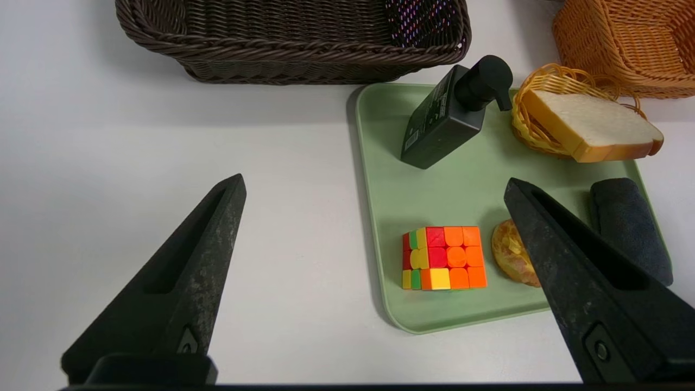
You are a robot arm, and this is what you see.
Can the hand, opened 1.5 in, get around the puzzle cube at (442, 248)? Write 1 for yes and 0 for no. 0
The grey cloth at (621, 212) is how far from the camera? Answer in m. 0.391 m
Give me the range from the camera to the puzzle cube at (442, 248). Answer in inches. 12.1 in
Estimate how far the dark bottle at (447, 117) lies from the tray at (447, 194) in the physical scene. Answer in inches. 4.7 in
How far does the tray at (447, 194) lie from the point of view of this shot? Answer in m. 0.388 m
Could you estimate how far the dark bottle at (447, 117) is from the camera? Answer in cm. 29.2 cm
